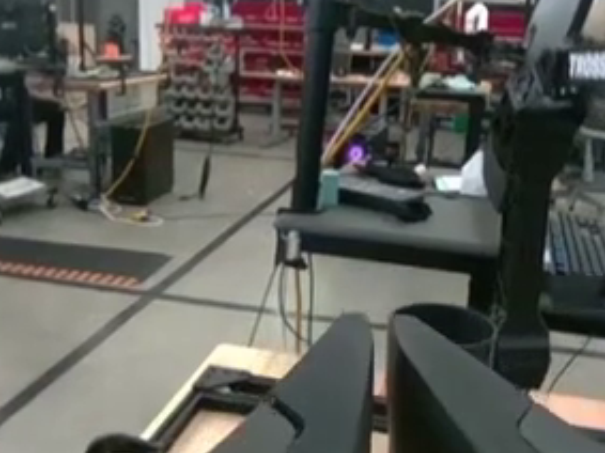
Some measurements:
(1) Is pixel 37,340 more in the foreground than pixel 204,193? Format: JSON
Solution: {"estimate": true}
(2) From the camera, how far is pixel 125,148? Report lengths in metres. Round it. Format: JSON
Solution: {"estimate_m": 4.8}
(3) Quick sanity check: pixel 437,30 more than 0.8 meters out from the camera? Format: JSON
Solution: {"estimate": true}
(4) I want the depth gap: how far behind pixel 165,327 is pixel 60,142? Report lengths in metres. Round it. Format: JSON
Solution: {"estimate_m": 2.2}
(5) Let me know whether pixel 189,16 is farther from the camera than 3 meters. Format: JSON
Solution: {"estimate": true}
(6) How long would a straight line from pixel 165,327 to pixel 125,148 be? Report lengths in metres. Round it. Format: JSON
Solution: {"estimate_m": 2.1}
